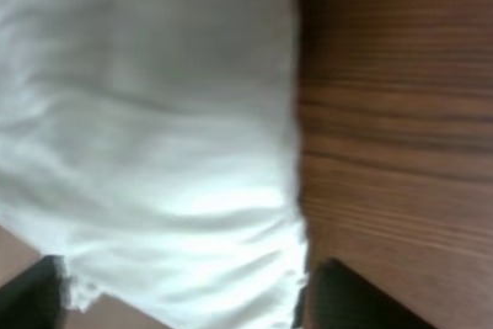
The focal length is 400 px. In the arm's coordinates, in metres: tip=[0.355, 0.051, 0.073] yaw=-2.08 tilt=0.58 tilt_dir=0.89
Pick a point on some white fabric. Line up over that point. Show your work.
White fabric: pixel (119, 57)
Where the gripper would land: (278, 183)
Gap right in the picture ≈ -0.058 m
Gap up in the picture ≈ 0.041 m
Picture right, in the arm's axes = (cos(yaw), sin(yaw)) = (cos(-2.08), sin(-2.08)) = (-0.487, -0.873)
Picture up, in the arm's axes = (-sin(yaw), cos(yaw)) = (0.873, -0.487)
Move = gap right × picture right + gap up × picture up = -0.058 × (-0.487, -0.873) + 0.041 × (0.873, -0.487) = (0.064, 0.031) m
Goal = tip + move = (0.355, 0.051) + (0.064, 0.031) = (0.419, 0.082) m
Distance to move = √(0.064² + 0.031²) = 0.071 m
Lined up before the move (within 0.02 m)? 0.071 ≥ 0.02, so no
